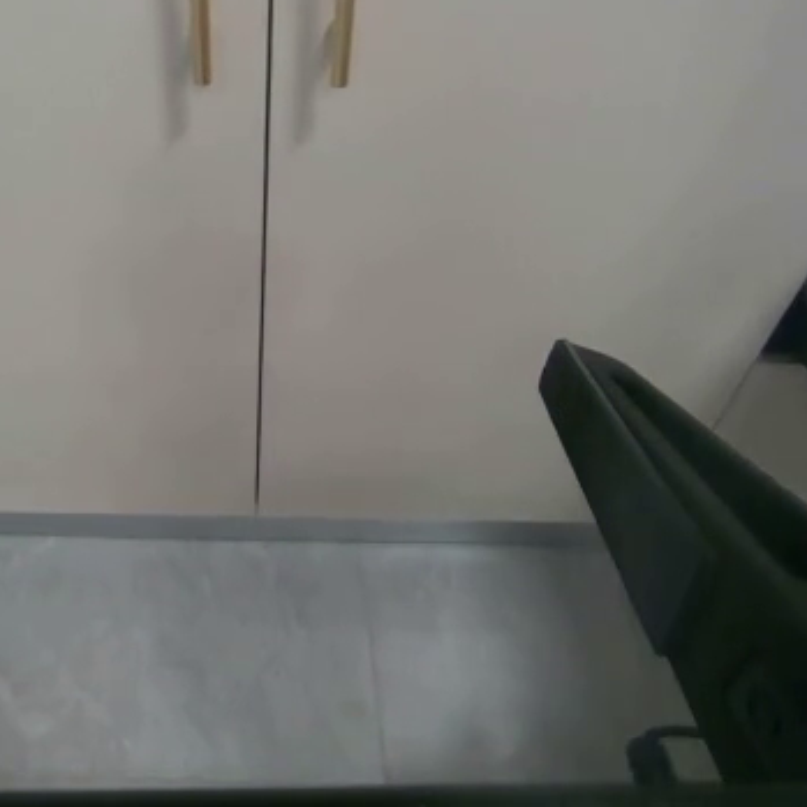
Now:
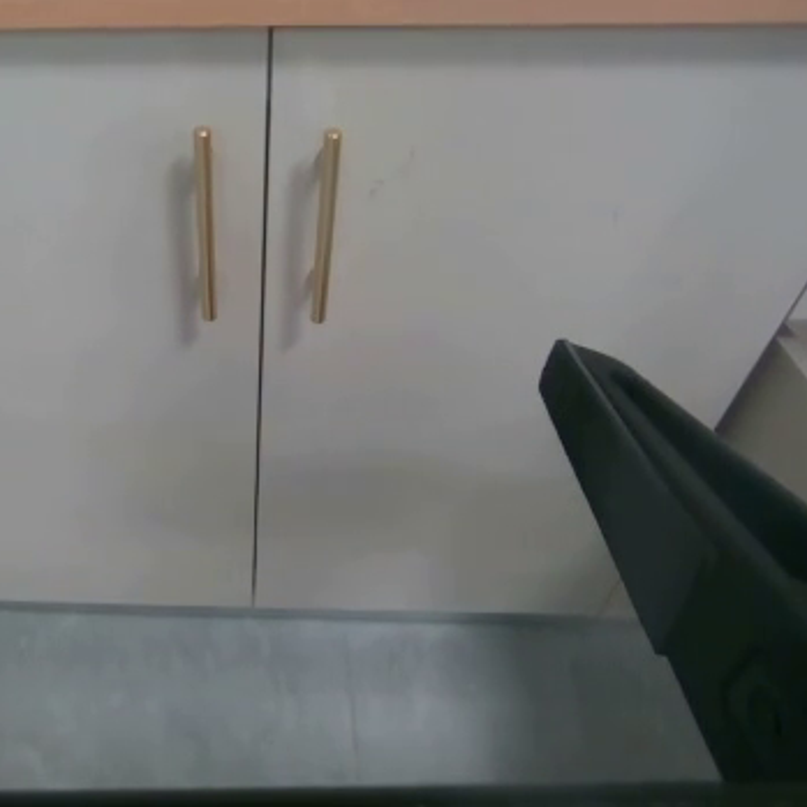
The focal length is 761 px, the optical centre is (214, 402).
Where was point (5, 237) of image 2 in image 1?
out of view
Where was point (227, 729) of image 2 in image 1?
[227, 660]
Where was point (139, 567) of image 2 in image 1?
[125, 464]
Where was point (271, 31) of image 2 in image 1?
out of view
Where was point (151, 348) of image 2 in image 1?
[133, 144]
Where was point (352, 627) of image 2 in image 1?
[370, 552]
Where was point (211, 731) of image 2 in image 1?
[208, 663]
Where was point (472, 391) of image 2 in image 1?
[525, 207]
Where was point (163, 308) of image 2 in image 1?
[146, 84]
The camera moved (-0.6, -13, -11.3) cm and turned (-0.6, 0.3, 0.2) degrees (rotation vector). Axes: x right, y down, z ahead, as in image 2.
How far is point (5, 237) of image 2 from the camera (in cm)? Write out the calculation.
Same point in image 1: out of view, so can't triangulate
Depth by eye ≈ 53.7 cm
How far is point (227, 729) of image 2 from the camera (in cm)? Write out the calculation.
Same point in image 1: (227, 660)
Lens distortion: small
With the camera's turn undone = (227, 660) rotated by (0.6, -0.3, -0.2) degrees = (224, 651)
Disparity in y = 651 - 729 = -78 px
Pixels from centre = 651 - 402 = 249 px
Depth = (focal length · move down - pixels from centre · move ahead) / disparity = (761 · (-13) - 249 · (-11.3)) / (-78) = (-9893 - (-2813.7)) / (-78) = -7079.3 / (-78) = 90.8 cm
